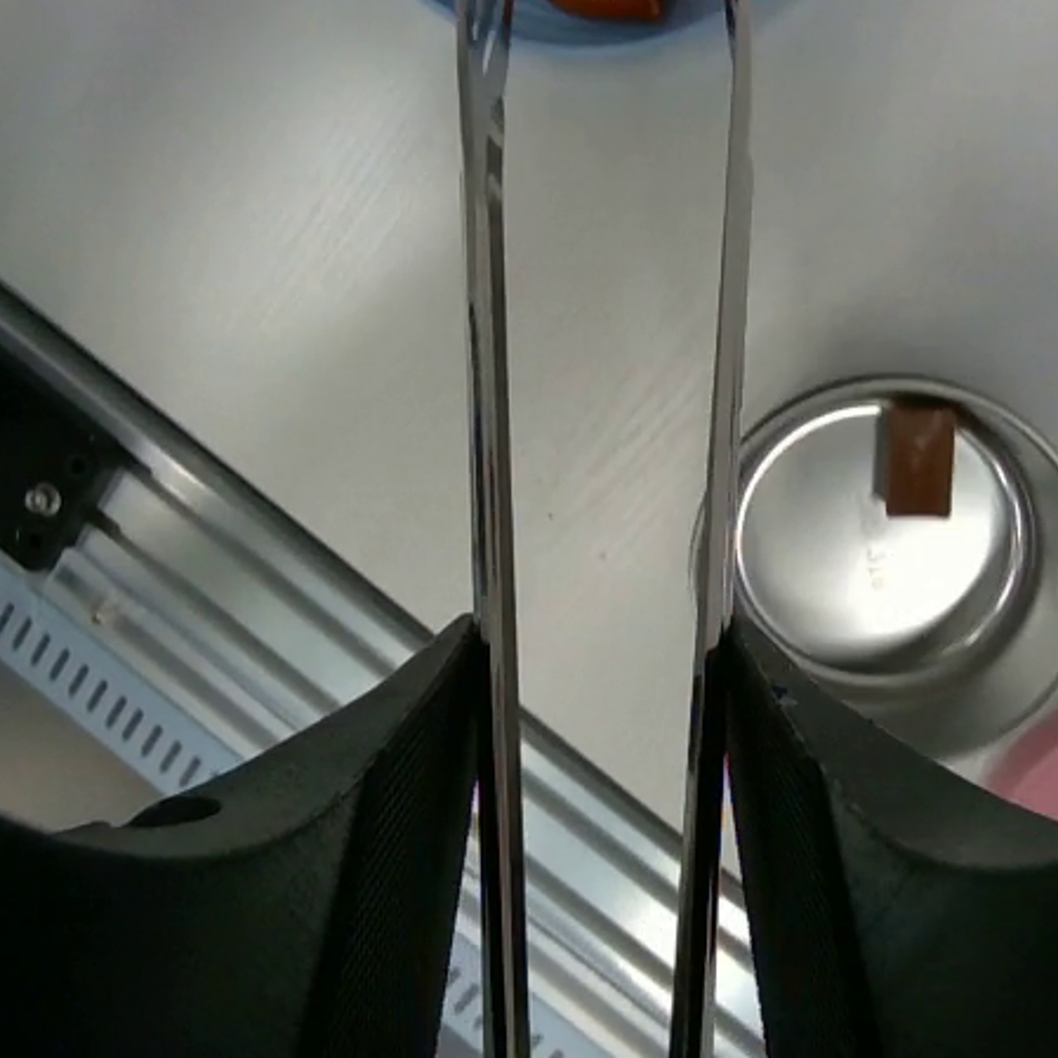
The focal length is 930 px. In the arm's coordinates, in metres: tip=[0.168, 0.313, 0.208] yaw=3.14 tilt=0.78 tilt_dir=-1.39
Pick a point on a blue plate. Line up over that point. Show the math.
Blue plate: pixel (561, 27)
Spot straight below the gripper: (701, 500)
Error right in the image ≈ -0.048 m
Error up in the image ≈ 0.164 m
Image right, in the arm's axes = (cos(yaw), sin(yaw)) = (cos(3.14), sin(3.14)) = (-1.000, 0.002)
Image up, in the arm's axes = (-sin(yaw), cos(yaw)) = (-0.002, -1.000)
Move = error right × image right + error up × image up = -0.048 × (-1.000, 0.002) + 0.164 × (-0.002, -1.000) = (0.048, -0.164) m
New position = tip + move = (0.168, 0.313) + (0.048, -0.164) = (0.216, 0.149) m
Distance to move = √(0.048² + (-0.164)²) = 0.171 m
Lined up before moving (within 0.02 m)? 0.171 ≥ 0.02, so no
